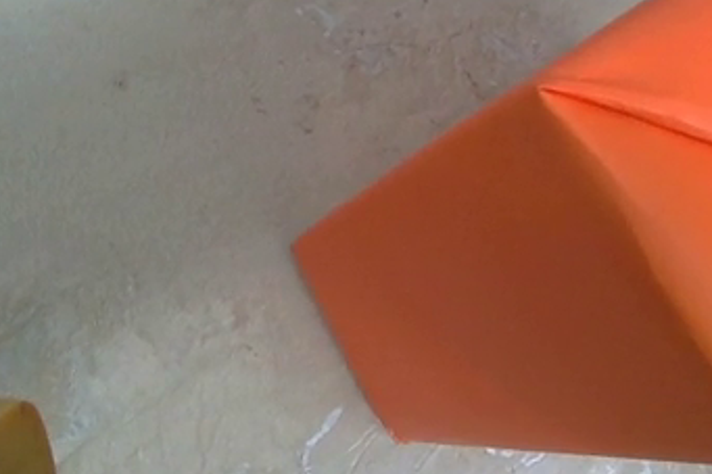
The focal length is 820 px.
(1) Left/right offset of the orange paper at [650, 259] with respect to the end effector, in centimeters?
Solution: right by 3.1
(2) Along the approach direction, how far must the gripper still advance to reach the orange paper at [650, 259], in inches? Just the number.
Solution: 1.3
